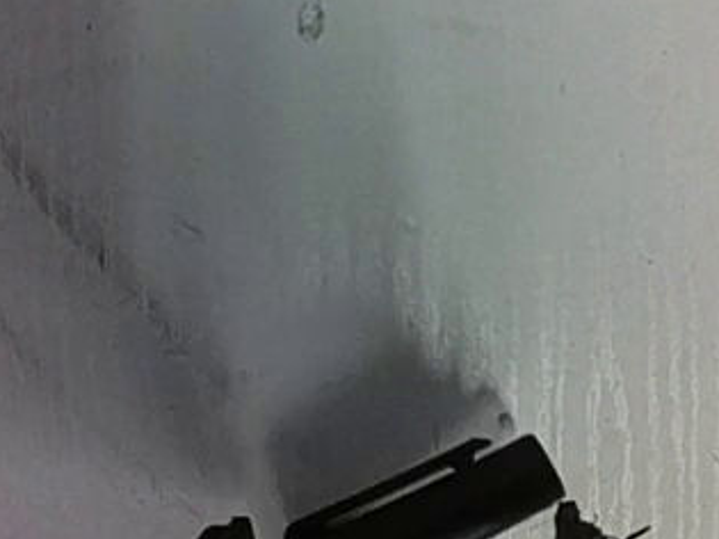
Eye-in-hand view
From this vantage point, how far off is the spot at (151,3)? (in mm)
97 mm.

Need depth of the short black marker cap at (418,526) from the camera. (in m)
0.104 m.

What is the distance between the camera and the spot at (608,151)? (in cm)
11.3 cm.

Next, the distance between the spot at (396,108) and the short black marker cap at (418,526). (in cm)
5.8 cm.

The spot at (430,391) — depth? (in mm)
113 mm.

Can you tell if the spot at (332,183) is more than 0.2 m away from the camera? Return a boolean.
False

